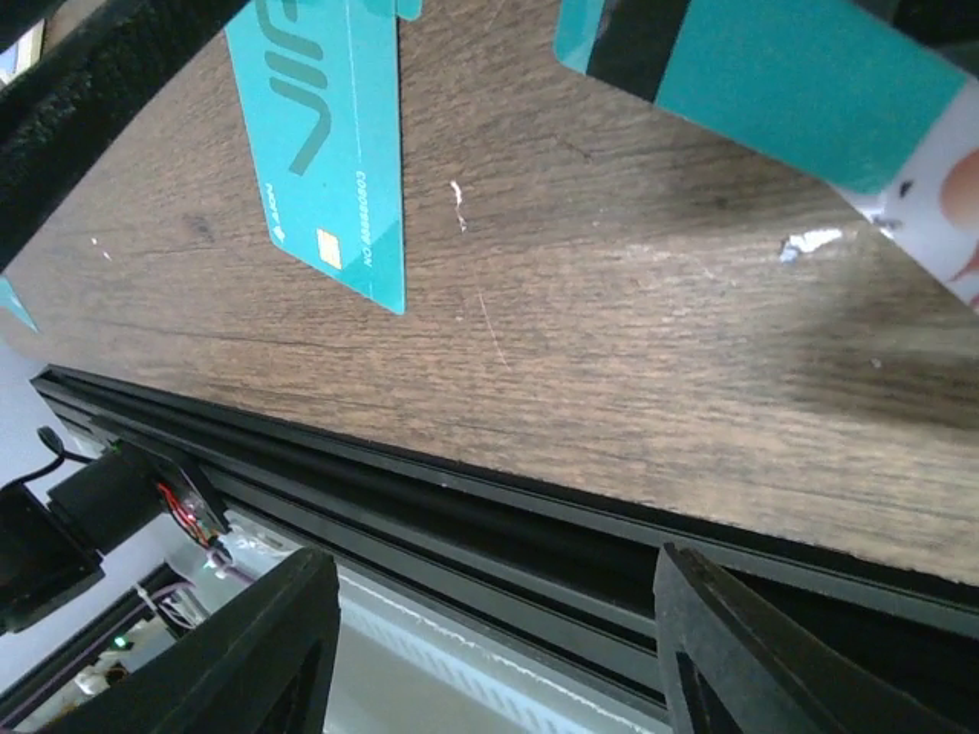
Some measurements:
Which way should the end effector shift to line up with the teal plastic credit card at (314, 61), left or right?
Left, as far as I can tell.
how far forward must the claw go to be level with the teal plastic credit card at (314, 61)
Give it in cm.
Close to 7.3 centimeters.
